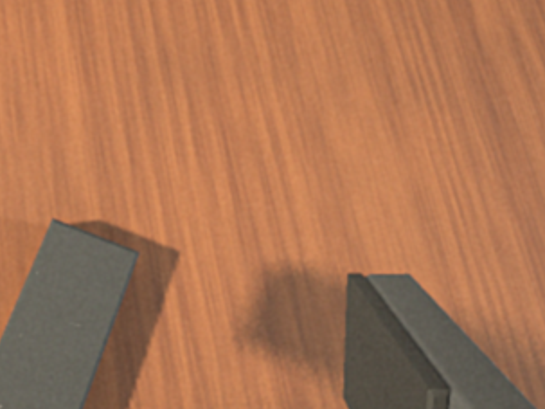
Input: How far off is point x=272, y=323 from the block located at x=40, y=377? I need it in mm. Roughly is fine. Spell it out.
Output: seventy-six millimetres
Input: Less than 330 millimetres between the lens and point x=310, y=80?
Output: yes
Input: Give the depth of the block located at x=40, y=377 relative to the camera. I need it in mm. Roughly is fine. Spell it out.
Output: one hundred sixty-eight millimetres
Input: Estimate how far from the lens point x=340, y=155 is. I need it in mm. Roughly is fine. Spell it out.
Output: two hundred thirty-five millimetres
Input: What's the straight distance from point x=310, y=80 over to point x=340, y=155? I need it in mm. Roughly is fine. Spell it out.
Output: thirty-one millimetres
